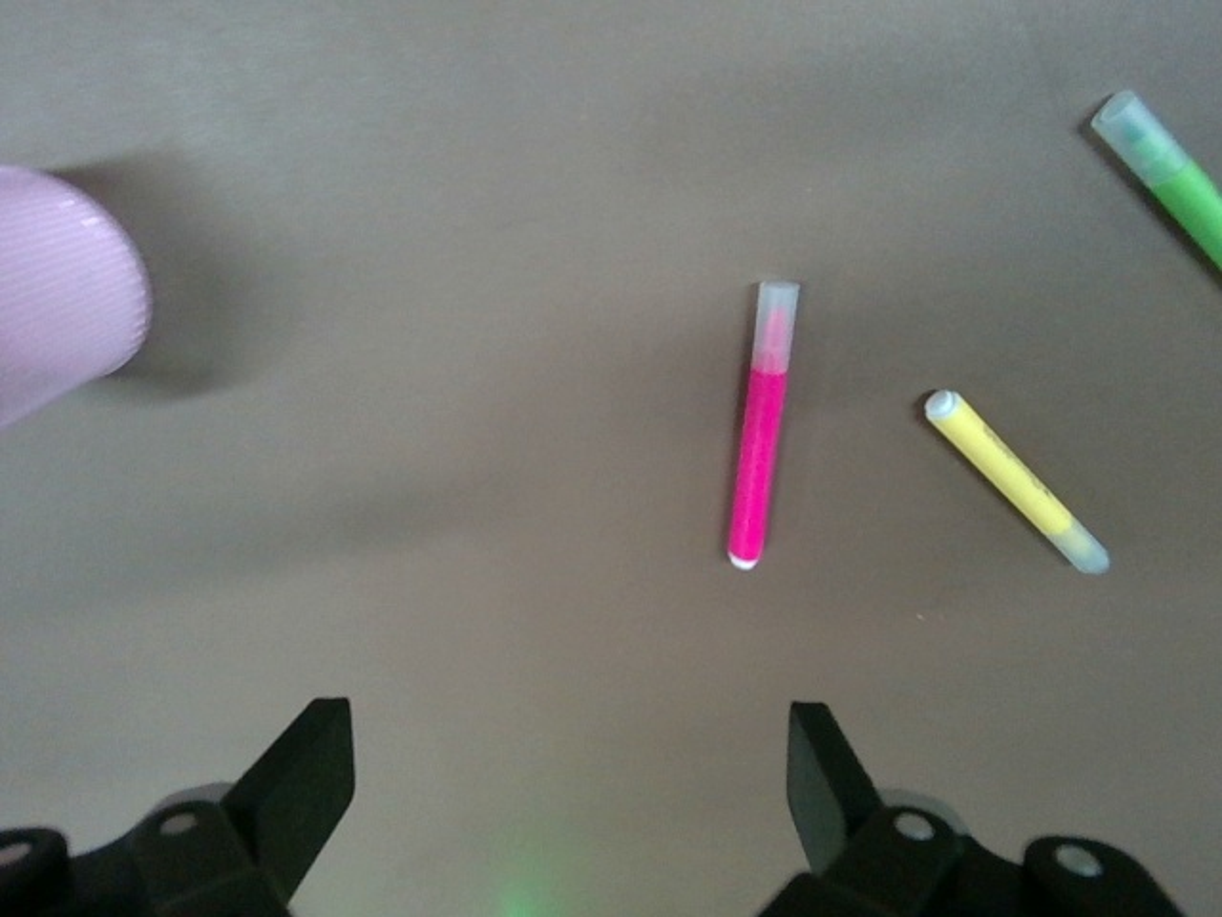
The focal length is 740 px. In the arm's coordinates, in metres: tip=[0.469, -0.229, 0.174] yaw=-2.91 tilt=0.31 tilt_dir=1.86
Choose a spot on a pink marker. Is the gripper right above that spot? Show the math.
Pink marker: at (757, 425)
Where the gripper would land: (583, 448)
Offset right in the image ≈ 0.076 m
Offset up in the image ≈ 0.012 m
Image right, in the arm's axes = (cos(yaw), sin(yaw)) = (cos(-2.91), sin(-2.91)) = (-0.973, -0.230)
Image up, in the arm's axes = (-sin(yaw), cos(yaw)) = (0.230, -0.973)
Move = offset right × image right + offset up × image up = 0.076 × (-0.973, -0.230) + 0.012 × (0.230, -0.973) = (-0.071, -0.029) m
Goal = tip + move = (0.469, -0.229) + (-0.071, -0.029) = (0.398, -0.258) m
Length of the move = √((-0.071)² + (-0.029)²) = 0.077 m
Lined up (within 0.02 m)? 0.077 ≥ 0.02, so no
